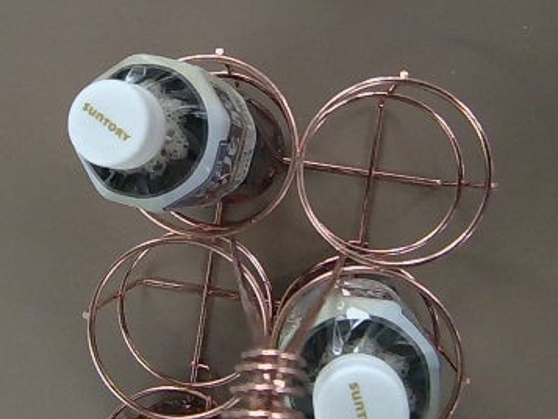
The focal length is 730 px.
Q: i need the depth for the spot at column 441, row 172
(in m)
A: about 0.451 m
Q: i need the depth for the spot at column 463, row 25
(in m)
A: about 0.446 m
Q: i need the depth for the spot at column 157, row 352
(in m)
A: about 0.461 m
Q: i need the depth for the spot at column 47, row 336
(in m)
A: about 0.462 m
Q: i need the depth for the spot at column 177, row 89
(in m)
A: about 0.268 m
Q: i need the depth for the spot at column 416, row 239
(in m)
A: about 0.453 m
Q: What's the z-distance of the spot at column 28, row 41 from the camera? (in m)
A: about 0.453 m
